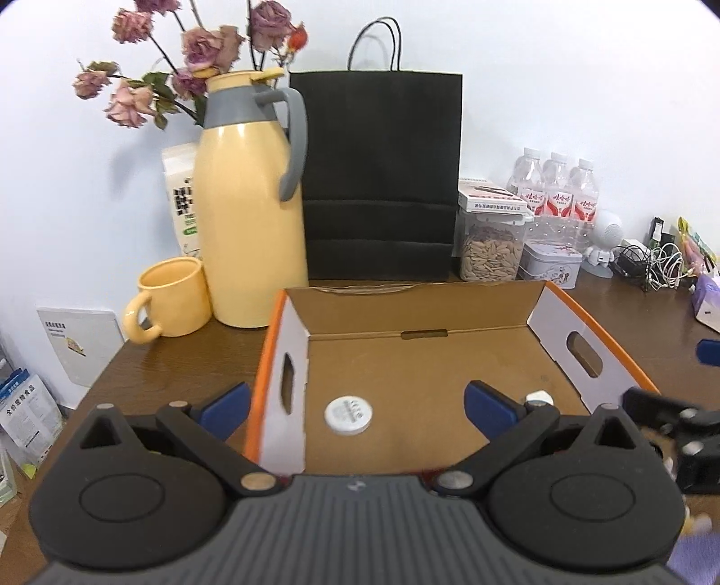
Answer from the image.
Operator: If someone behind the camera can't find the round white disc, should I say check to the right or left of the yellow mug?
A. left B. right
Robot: B. right
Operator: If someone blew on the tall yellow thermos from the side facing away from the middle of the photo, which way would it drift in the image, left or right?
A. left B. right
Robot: B. right
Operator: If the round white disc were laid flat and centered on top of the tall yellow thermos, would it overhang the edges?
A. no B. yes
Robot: A. no
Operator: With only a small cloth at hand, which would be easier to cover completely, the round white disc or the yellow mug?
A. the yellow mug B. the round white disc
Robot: B. the round white disc
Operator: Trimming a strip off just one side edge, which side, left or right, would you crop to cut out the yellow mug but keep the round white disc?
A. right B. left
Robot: B. left
